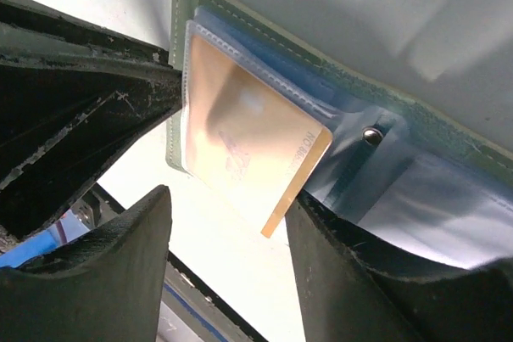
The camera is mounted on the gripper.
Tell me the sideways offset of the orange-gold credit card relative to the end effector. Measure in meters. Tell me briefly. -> From here, 0.010 m to the right.
